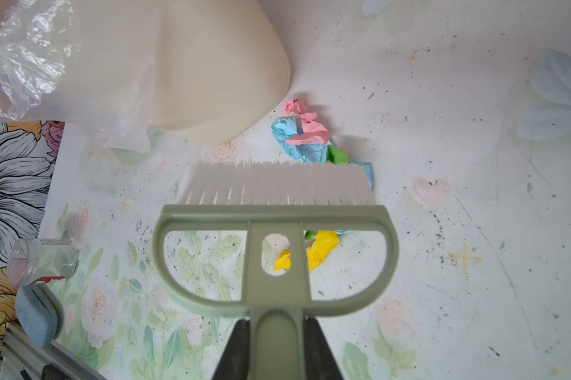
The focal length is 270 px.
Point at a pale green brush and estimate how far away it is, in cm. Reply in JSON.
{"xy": [264, 199], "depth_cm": 13.3}
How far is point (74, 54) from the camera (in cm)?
18.8
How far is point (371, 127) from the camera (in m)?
0.32
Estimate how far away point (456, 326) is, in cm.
25.1
